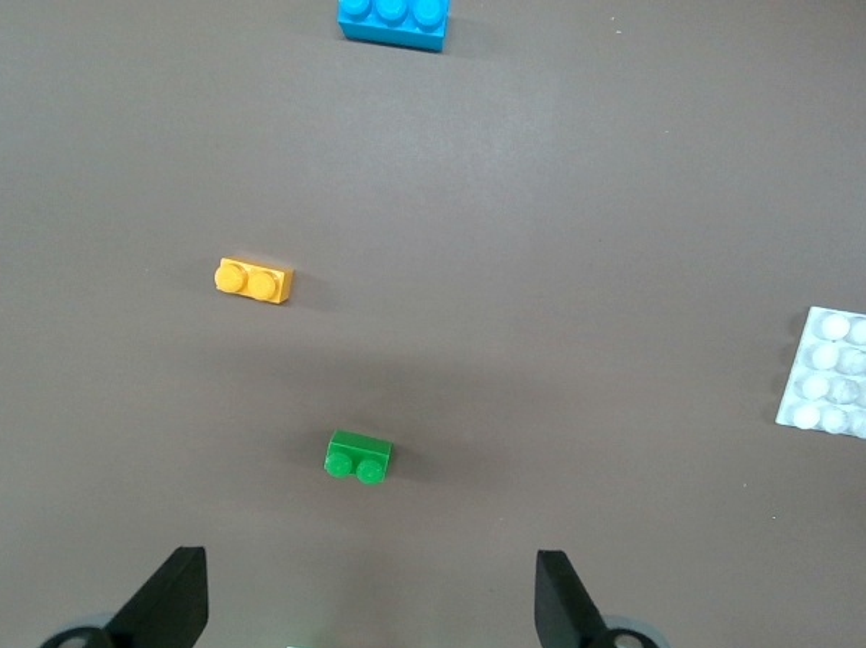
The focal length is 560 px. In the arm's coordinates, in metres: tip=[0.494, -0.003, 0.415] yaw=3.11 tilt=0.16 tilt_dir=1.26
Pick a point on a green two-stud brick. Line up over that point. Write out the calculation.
Green two-stud brick: at (355, 454)
Going straight down, the gripper lands at: (417, 314)
Offset right in the image ≈ -0.064 m
Offset up in the image ≈ -0.135 m
Image right, in the arm's axes = (cos(yaw), sin(yaw)) = (cos(3.11), sin(3.11)) = (-1.000, 0.032)
Image up, in the arm's axes = (-sin(yaw), cos(yaw)) = (-0.032, -1.000)
Move = offset right × image right + offset up × image up = -0.064 × (-1.000, 0.032) + (-0.135) × (-0.032, -1.000) = (0.068, 0.133) m
Target = tip + move = (0.494, -0.003) + (0.068, 0.133) = (0.562, 0.130) m
Distance to move = √(0.068² + 0.133²) = 0.149 m
Lined up already (within 0.02 m)? 0.149 ≥ 0.02, so no
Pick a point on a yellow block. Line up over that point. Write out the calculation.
Yellow block: at (258, 281)
Going straight down, the gripper lands at: (417, 314)
Offset right in the image ≈ -0.147 m
Offset up in the image ≈ 0.041 m
Image right, in the arm's axes = (cos(yaw), sin(yaw)) = (cos(3.11), sin(3.11)) = (-1.000, 0.032)
Image up, in the arm's axes = (-sin(yaw), cos(yaw)) = (-0.032, -1.000)
Move = offset right × image right + offset up × image up = -0.147 × (-1.000, 0.032) + 0.041 × (-0.032, -1.000) = (0.146, -0.046) m
Target = tip + move = (0.494, -0.003) + (0.146, -0.046) = (0.640, -0.049) m
Distance to move = √(0.146² + (-0.046)²) = 0.153 m
Lined up already (within 0.02 m)? 0.153 ≥ 0.02, so no
